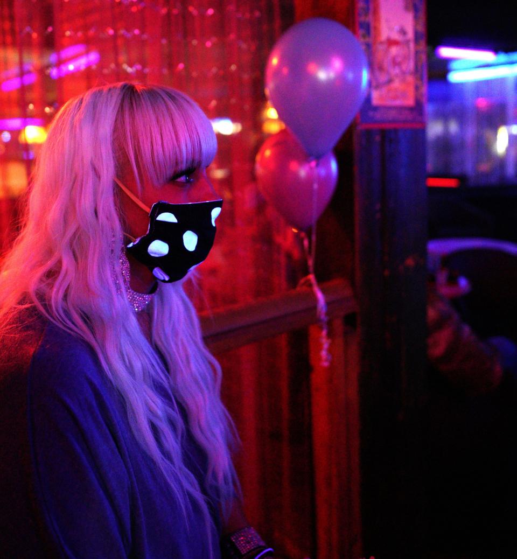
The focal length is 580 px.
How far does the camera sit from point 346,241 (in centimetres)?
229

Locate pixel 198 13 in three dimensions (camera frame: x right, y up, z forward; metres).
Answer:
(-0.22, 0.98, 2.15)

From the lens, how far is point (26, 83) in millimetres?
1787

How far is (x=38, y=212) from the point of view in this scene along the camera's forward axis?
1079 mm

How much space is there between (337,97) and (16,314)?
1211 millimetres

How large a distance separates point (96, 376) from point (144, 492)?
0.23 m

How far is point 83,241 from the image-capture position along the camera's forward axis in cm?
104

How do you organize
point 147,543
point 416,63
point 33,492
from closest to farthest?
point 33,492 → point 147,543 → point 416,63

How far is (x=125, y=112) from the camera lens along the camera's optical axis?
1.06 metres

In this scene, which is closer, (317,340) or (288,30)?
(288,30)

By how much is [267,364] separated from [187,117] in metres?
1.51

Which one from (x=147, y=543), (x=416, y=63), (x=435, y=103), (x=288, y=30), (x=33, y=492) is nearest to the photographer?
(x=33, y=492)

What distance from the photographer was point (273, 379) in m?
2.44

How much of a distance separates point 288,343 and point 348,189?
26.6 inches

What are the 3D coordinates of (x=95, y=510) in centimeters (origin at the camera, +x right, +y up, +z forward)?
(-25, -35, 88)

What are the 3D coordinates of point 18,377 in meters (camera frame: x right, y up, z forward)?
(-0.36, -0.15, 0.87)

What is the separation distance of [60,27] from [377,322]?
1552mm

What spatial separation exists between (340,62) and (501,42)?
350 centimetres

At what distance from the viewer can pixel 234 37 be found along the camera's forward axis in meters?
2.25

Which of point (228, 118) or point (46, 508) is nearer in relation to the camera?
point (46, 508)

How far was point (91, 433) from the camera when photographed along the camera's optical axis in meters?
0.88

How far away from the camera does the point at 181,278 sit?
124 centimetres

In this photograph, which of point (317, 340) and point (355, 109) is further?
point (317, 340)
